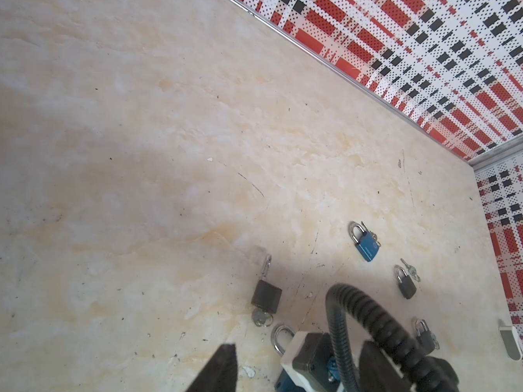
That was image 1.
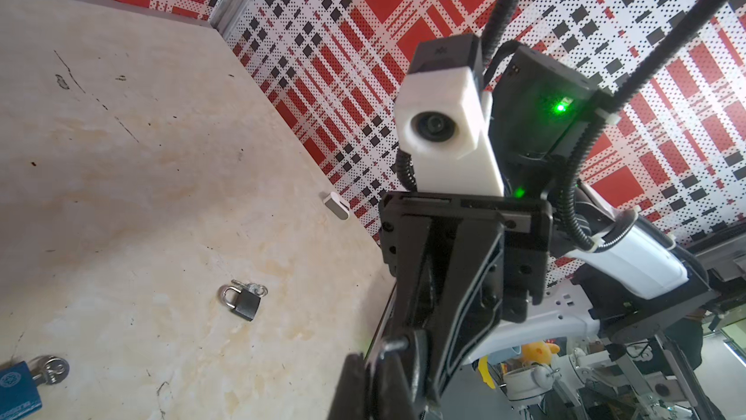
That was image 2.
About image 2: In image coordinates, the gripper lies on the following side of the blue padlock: right.
